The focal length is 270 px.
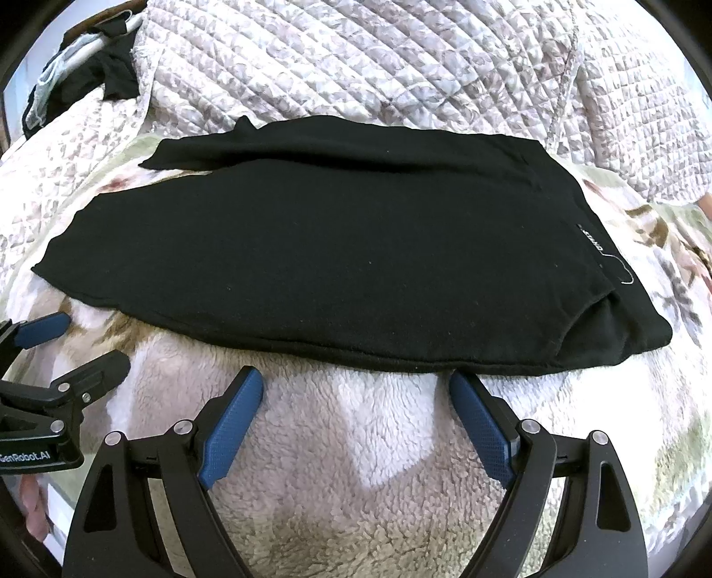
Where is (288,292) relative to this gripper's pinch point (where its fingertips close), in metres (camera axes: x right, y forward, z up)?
(-0.033, 0.002, 0.039)

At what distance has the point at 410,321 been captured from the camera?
4.63 inches

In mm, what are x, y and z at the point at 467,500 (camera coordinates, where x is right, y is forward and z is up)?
(42, 74, -74)

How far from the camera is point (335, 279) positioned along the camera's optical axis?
0.451ft

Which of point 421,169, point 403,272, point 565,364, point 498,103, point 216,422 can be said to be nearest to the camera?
point 216,422

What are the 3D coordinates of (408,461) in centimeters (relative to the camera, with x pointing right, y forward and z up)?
(2.0, 8.6, -5.9)

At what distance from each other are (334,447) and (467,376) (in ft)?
0.19

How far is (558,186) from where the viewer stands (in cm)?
21.8

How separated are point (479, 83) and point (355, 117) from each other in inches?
7.91

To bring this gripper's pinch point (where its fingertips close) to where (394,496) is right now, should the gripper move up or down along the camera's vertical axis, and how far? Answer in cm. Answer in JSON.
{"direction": "down", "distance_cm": 3.3}

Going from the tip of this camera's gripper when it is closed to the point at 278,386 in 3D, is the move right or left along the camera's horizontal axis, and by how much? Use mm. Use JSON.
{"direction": "left", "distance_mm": 32}

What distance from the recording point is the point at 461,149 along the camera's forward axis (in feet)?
0.86

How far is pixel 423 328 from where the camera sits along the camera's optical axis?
115 millimetres

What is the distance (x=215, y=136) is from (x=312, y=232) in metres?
0.28

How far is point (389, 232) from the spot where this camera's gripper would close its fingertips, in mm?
87

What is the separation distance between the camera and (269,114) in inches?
13.92

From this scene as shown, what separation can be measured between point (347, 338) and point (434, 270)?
0.204 feet

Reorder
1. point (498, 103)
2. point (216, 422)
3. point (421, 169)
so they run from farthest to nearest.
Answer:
point (498, 103) > point (421, 169) > point (216, 422)

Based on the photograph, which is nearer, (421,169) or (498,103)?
(421,169)

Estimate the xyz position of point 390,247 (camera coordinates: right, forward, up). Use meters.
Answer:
(0.020, 0.154, 0.029)

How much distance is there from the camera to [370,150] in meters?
0.23

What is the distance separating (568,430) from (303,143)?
29.0cm

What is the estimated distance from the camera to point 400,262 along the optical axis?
5.73 inches

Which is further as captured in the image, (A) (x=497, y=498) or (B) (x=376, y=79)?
(B) (x=376, y=79)

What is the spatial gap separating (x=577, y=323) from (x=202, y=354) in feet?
0.63

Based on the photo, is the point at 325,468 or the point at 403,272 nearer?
the point at 325,468

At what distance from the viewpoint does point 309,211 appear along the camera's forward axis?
0.584 ft
